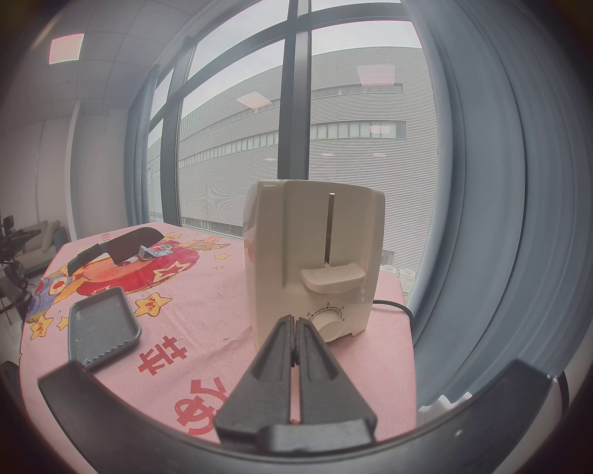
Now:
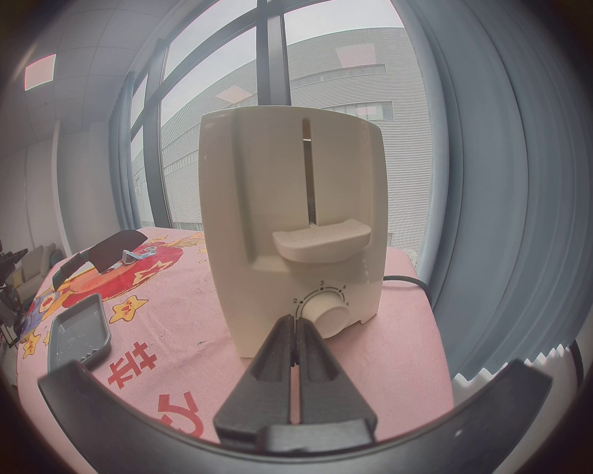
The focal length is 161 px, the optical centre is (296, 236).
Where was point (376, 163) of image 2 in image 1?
[378, 223]
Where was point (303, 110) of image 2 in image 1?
[330, 184]
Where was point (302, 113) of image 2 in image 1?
[330, 188]
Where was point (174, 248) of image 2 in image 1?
[190, 250]
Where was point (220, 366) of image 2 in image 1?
[243, 359]
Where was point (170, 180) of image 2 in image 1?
[183, 175]
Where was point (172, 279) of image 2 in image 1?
[192, 281]
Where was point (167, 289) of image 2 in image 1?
[188, 290]
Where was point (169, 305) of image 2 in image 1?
[192, 306]
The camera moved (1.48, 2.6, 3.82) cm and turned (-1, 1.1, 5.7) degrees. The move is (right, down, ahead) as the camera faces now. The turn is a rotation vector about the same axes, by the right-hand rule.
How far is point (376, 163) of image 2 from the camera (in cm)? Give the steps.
Match in image 1: (378, 223)
Lens distortion: too large to triangulate
Depth by eye ≈ 9.0 cm
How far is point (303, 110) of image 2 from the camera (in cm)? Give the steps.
Match in image 1: (330, 184)
Lens distortion: too large to triangulate
Depth by eye ≈ 7.2 cm
